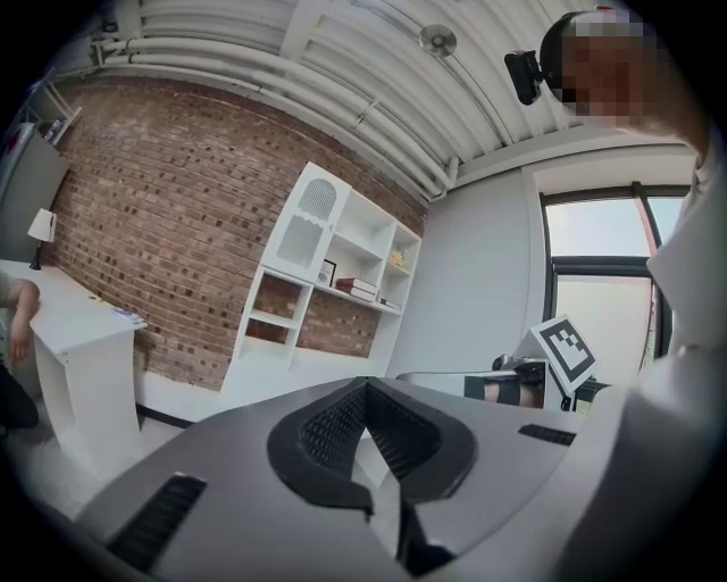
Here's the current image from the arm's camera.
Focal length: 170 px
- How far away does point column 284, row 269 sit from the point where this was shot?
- 32.2 in
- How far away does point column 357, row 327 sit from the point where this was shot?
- 56.4 in
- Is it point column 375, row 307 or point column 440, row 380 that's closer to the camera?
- point column 440, row 380
